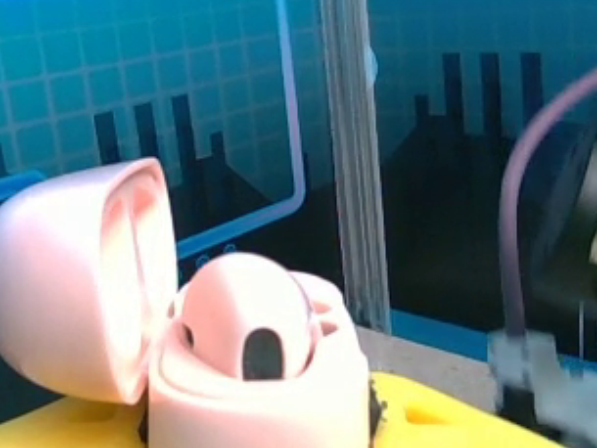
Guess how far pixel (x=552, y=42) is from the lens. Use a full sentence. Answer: Pixel (x=552, y=42) has a depth from the camera of 0.712 meters.
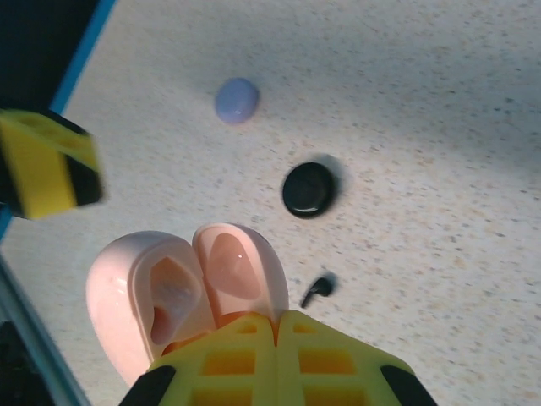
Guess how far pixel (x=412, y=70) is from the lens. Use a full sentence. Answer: Pixel (x=412, y=70) has a depth from the camera of 0.271 meters.
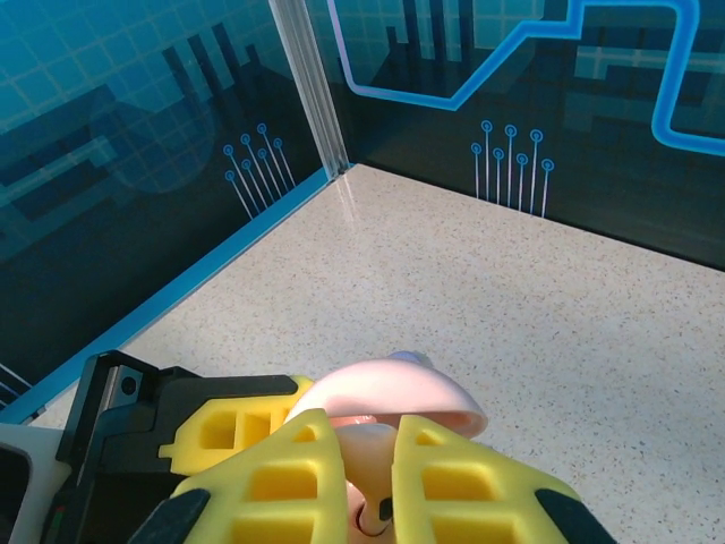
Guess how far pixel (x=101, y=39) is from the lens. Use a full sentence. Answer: Pixel (x=101, y=39) has a depth from the camera of 0.558 meters.
